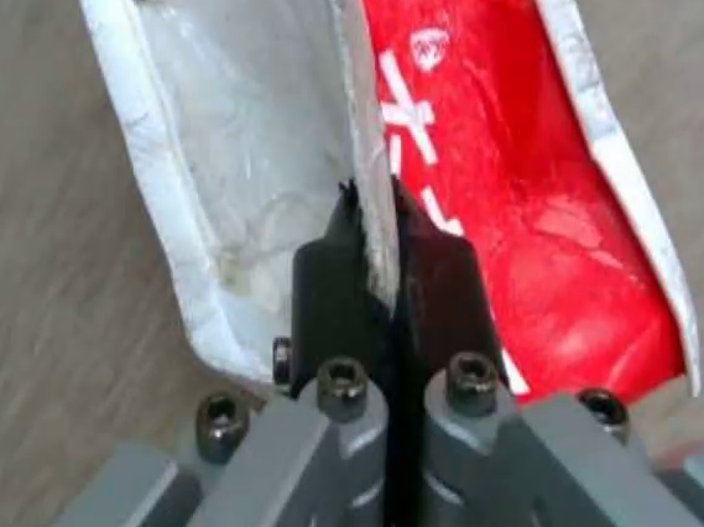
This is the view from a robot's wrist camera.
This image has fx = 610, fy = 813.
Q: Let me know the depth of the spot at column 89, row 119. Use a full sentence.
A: Measured from the camera, the spot at column 89, row 119 is 159 mm away.
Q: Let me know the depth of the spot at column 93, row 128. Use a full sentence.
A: Measured from the camera, the spot at column 93, row 128 is 159 mm away.
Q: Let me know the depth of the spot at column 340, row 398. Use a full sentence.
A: Measured from the camera, the spot at column 340, row 398 is 91 mm away.
